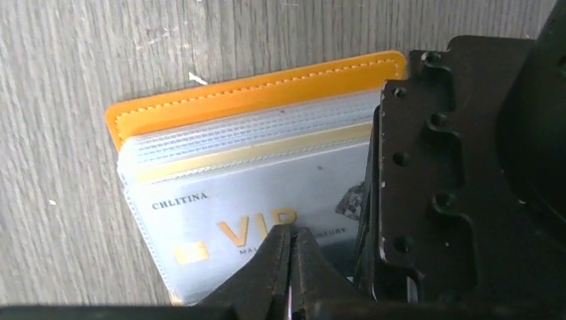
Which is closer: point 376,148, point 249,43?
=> Point 376,148, I think.
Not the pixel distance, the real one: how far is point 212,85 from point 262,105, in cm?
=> It's about 1.8 centimetres.
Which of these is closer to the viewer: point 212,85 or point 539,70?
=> Looks like point 539,70.
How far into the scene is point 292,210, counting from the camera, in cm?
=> I'd say 14.6 centimetres.
